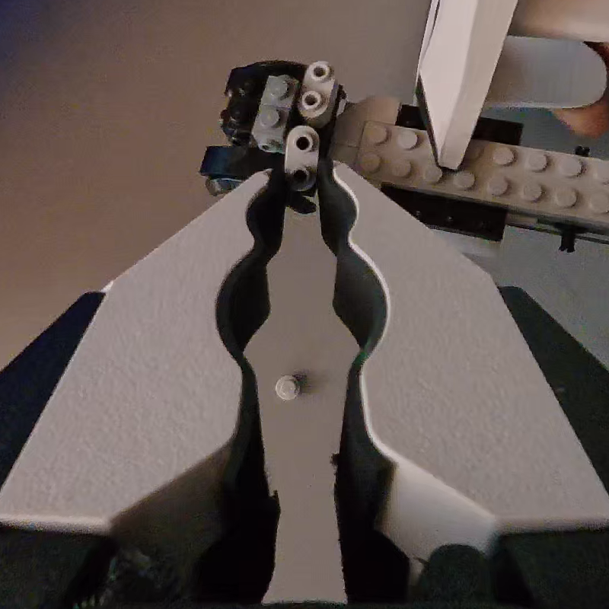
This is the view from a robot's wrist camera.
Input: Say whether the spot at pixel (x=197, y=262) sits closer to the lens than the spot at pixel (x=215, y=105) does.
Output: Yes.
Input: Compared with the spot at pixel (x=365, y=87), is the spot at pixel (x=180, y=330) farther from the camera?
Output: No.
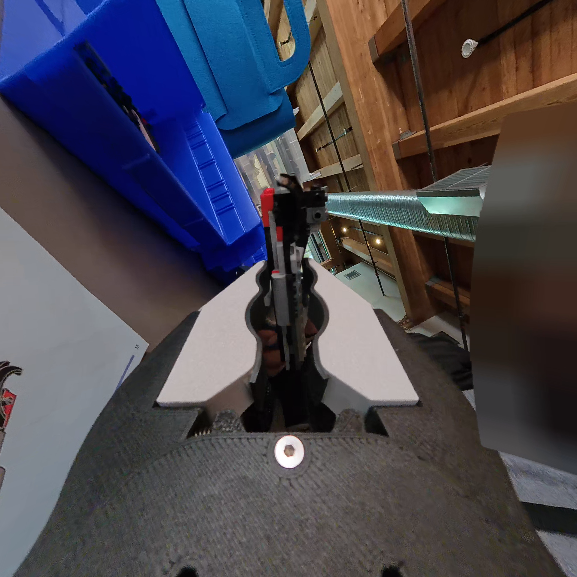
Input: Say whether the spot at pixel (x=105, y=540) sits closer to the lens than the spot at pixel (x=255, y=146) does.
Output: Yes.
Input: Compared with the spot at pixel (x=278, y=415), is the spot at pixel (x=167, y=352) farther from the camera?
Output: No.
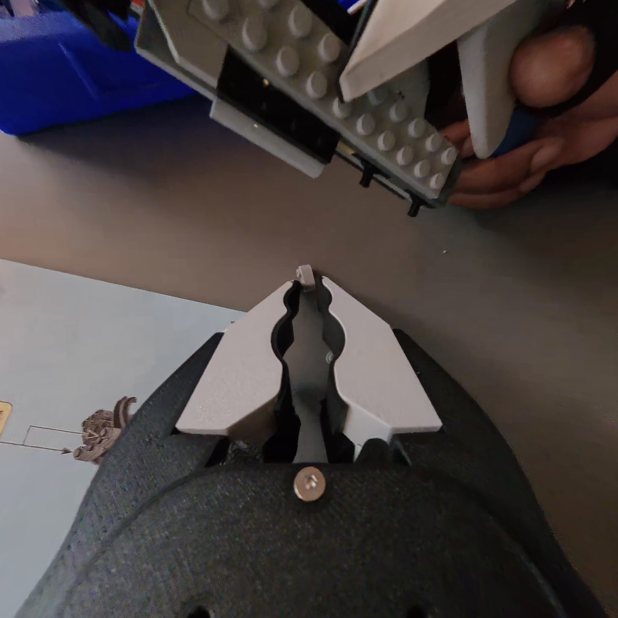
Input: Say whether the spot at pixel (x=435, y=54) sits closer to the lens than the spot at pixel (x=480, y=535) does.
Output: No.
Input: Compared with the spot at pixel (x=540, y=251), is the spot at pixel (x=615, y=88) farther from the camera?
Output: No.
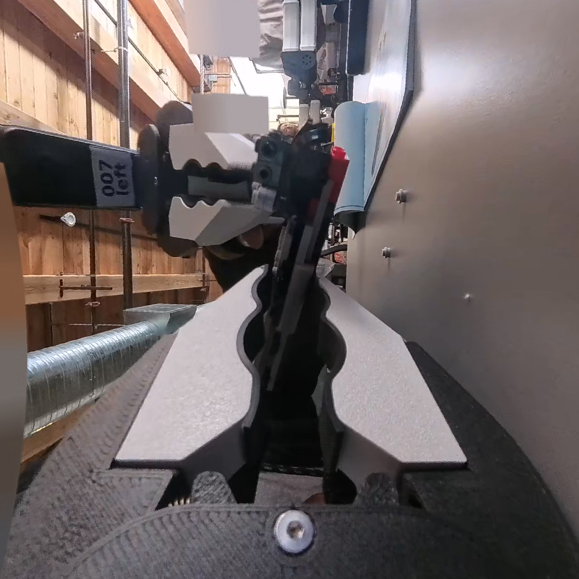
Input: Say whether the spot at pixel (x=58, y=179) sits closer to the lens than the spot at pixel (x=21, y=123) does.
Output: Yes.
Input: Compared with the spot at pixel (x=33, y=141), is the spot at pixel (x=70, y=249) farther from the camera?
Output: Yes.
